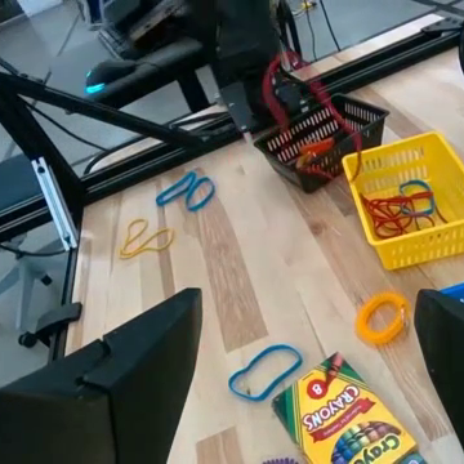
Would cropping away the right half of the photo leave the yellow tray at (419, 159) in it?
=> No
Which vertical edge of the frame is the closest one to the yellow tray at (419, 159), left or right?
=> Right
